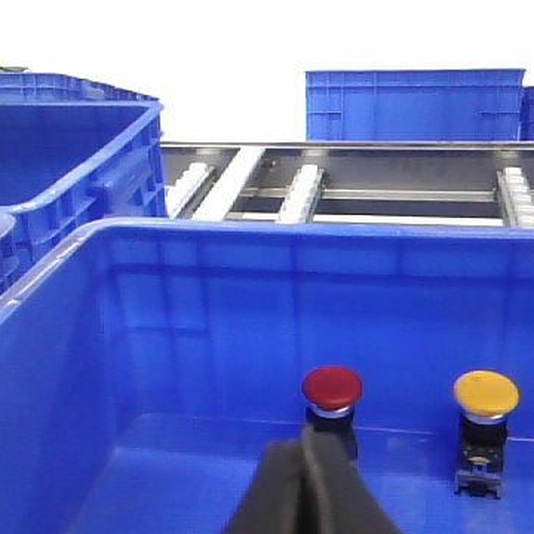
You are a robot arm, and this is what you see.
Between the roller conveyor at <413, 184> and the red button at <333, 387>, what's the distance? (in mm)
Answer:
544mm
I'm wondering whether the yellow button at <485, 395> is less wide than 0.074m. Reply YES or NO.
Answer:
YES
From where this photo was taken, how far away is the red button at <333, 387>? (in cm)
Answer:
41.9cm
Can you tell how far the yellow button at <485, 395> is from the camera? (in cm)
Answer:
40.7cm
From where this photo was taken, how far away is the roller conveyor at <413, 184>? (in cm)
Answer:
91.3cm
